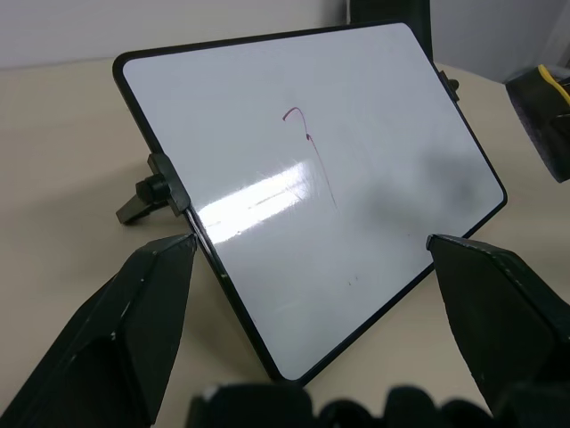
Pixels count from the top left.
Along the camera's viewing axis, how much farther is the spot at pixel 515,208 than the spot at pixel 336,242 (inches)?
around 5 inches
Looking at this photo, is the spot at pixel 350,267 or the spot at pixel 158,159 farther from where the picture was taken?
the spot at pixel 350,267
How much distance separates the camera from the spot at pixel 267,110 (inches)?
around 9 inches
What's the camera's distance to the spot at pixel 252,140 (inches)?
around 8 inches
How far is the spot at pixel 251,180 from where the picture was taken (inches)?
around 8 inches
